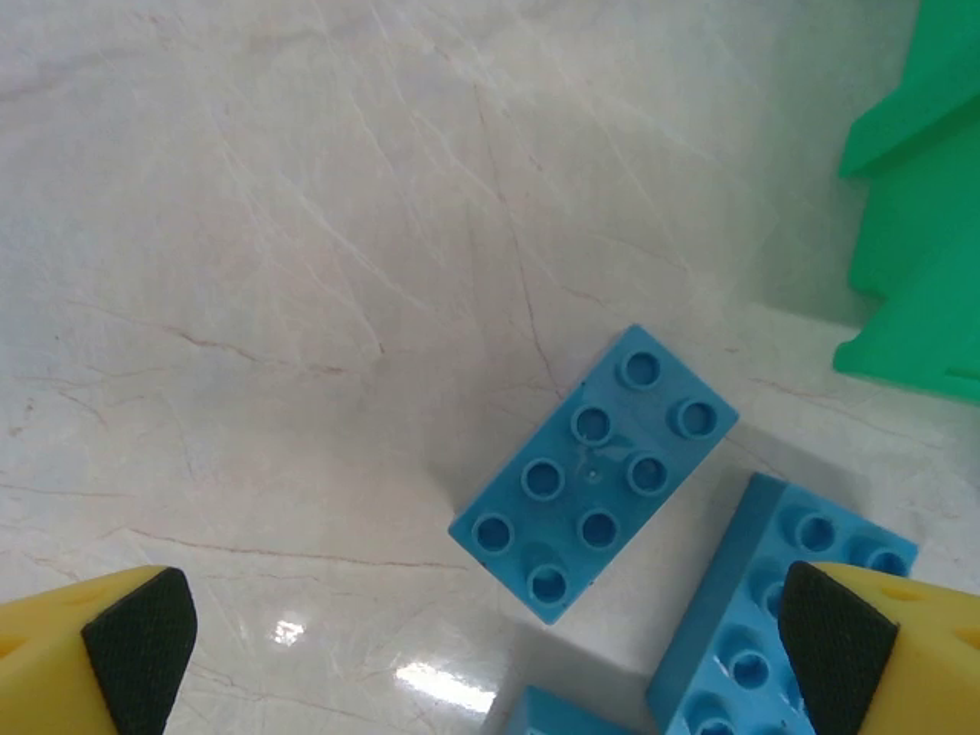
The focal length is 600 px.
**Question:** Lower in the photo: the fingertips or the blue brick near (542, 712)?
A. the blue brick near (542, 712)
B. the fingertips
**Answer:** A

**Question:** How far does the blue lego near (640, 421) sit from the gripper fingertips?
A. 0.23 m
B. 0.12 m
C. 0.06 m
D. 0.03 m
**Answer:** C

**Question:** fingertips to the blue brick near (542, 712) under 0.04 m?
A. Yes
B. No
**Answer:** B

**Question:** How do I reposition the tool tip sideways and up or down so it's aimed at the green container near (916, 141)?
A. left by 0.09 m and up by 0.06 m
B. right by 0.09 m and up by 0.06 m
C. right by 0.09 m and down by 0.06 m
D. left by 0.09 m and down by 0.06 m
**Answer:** B

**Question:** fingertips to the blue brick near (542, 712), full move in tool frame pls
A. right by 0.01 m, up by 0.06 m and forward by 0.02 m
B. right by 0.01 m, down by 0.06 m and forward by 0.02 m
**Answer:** B

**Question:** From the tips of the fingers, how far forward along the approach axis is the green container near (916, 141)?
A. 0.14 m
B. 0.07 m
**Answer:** B

